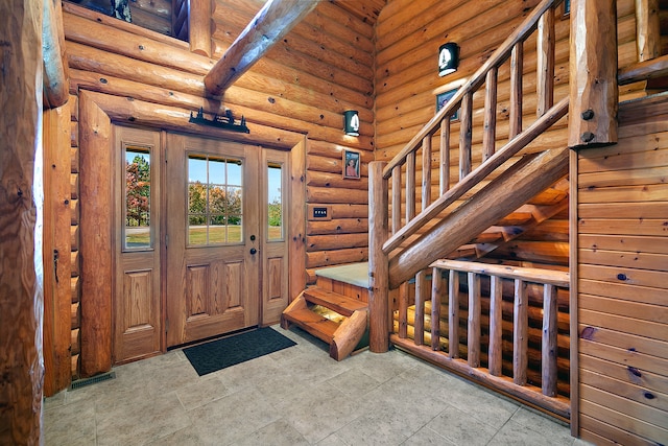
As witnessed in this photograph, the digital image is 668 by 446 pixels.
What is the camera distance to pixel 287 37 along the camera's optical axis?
3.85m

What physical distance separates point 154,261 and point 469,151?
2.98 m

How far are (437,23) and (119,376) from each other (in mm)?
5235

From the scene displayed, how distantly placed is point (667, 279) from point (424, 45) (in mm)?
3810

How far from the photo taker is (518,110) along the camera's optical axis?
2.05 meters

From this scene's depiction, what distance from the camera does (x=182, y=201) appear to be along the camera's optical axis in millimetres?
3070

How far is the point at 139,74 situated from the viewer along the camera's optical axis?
2766 mm

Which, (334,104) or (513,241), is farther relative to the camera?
(334,104)

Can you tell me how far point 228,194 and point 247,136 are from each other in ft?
2.27

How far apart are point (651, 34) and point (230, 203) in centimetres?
402

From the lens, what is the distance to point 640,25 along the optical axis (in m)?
2.43

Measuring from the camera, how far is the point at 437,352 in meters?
2.67

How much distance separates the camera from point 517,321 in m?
2.17

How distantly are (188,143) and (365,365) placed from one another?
277 centimetres

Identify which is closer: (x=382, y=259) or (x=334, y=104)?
(x=382, y=259)

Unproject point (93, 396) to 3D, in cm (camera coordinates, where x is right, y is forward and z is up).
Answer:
(-179, 224, -129)

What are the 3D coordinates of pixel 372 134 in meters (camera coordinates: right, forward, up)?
(0.60, 4.79, 1.41)

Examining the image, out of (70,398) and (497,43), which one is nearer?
(70,398)

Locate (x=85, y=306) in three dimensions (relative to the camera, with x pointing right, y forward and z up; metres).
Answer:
(-2.05, 2.49, -0.69)

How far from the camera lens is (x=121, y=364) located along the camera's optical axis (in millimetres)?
2725

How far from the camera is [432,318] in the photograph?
106 inches

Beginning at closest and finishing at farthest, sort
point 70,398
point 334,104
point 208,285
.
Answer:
point 70,398
point 208,285
point 334,104

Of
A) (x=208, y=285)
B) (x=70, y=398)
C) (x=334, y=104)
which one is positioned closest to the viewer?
(x=70, y=398)
